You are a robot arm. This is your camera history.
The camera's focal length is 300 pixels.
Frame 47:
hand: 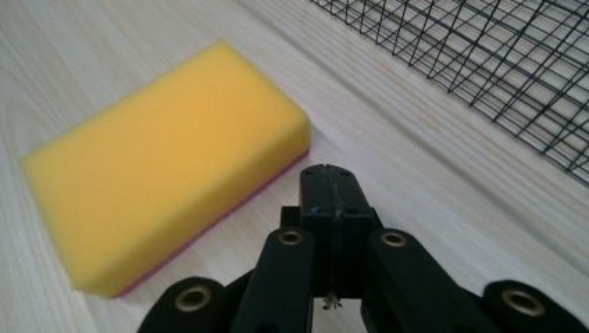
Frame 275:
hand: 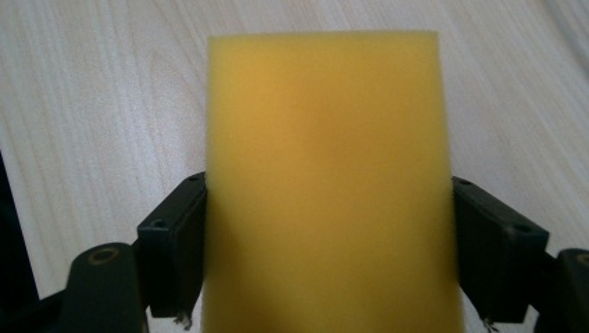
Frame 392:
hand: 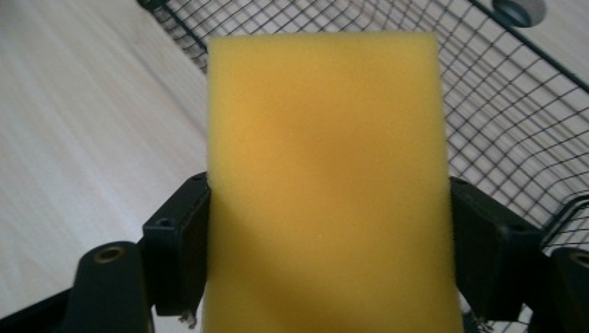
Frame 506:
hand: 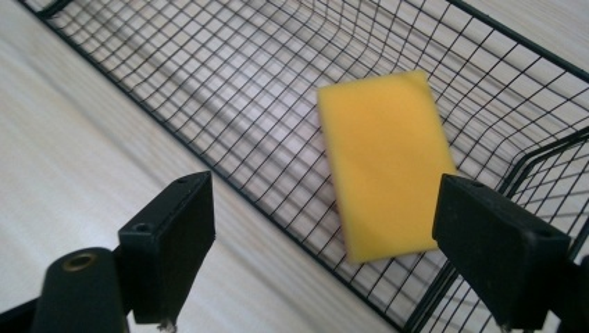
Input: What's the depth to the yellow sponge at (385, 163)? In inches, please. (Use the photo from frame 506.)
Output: ~7.1 in
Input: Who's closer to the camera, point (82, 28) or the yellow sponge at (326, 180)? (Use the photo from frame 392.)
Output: The yellow sponge at (326, 180)
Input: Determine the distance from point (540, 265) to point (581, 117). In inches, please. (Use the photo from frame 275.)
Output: ~3.6 in
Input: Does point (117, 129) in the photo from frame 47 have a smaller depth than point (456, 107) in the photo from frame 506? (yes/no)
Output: Yes
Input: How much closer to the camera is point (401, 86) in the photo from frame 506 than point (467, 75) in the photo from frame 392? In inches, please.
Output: 2.4 in
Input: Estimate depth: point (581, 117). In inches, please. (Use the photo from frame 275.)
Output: ~4.6 in
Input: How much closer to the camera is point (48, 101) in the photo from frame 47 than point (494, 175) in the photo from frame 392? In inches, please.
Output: 1.8 in
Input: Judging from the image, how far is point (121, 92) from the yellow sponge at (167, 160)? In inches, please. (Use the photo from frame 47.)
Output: ~3.6 in
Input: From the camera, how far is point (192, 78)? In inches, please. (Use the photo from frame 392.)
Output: ~10.0 in
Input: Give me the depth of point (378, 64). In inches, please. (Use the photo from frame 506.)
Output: ~9.0 in
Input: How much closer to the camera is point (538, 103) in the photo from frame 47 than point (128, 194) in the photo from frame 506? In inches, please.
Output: 2.0 in
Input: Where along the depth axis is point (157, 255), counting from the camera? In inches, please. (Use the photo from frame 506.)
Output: ~2.4 in
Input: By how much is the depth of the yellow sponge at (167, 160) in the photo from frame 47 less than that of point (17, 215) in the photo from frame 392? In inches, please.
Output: 3.9 in
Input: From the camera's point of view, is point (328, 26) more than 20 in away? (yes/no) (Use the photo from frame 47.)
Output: No
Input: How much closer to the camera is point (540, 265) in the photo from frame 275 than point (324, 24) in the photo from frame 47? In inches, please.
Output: 5.3 in
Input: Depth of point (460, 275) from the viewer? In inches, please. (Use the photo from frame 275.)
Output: ~3.2 in
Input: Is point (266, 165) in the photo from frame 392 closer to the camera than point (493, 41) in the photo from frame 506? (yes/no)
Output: Yes
